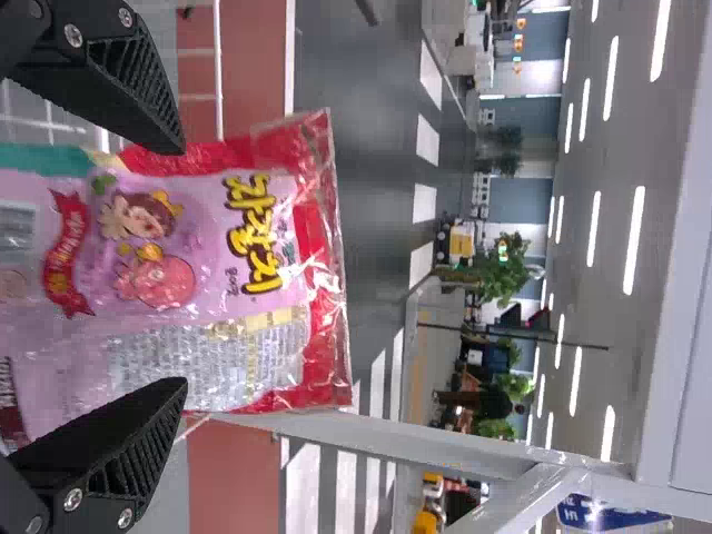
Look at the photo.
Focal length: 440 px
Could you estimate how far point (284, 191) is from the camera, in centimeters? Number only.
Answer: 24.0
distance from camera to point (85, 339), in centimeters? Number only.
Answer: 19.9
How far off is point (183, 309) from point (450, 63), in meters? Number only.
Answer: 6.538
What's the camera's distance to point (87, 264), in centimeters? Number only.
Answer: 19.7
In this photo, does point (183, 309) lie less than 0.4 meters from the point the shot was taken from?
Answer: yes
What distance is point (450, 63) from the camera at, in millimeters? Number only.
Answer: 5982
